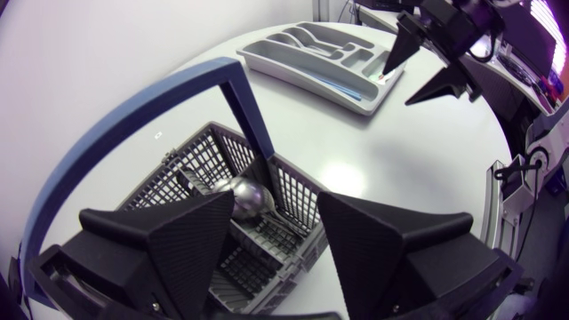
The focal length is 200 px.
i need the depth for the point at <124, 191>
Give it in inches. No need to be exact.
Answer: The z-distance from the camera to the point at <124, 191> is 12 in.
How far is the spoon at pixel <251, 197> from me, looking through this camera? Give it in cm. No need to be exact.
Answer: From where the picture was taken, the spoon at pixel <251, 197> is about 15 cm away.
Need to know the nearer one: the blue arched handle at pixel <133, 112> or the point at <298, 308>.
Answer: In this photo, of the blue arched handle at pixel <133, 112> and the point at <298, 308>, the one closer to the camera is the blue arched handle at pixel <133, 112>.
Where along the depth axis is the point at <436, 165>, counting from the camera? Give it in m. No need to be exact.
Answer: Relative to the camera, the point at <436, 165> sits at a depth of 0.26 m.
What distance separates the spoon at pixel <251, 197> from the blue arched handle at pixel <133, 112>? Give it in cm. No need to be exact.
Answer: The distance from the spoon at pixel <251, 197> to the blue arched handle at pixel <133, 112> is 10 cm.
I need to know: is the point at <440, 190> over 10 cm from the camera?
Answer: yes
